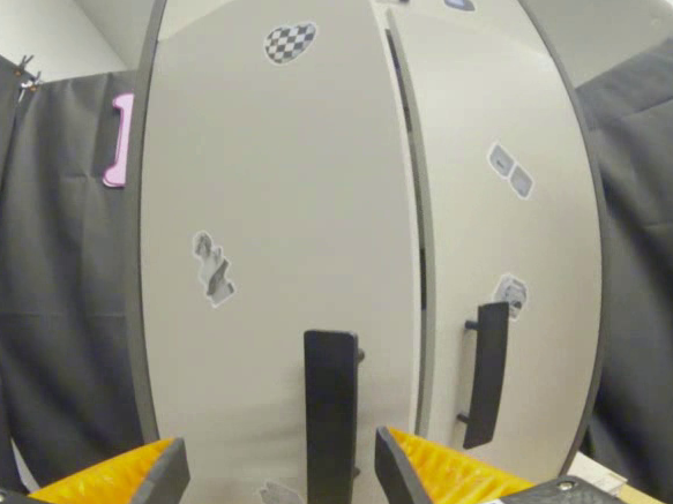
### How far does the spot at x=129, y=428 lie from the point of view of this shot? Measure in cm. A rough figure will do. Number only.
72

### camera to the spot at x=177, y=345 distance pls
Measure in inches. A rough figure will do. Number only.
12

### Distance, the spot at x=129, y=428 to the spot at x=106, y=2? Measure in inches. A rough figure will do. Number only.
102

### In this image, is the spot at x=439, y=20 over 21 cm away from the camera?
Yes

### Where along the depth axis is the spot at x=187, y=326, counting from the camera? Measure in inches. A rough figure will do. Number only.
12

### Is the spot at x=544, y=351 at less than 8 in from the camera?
No

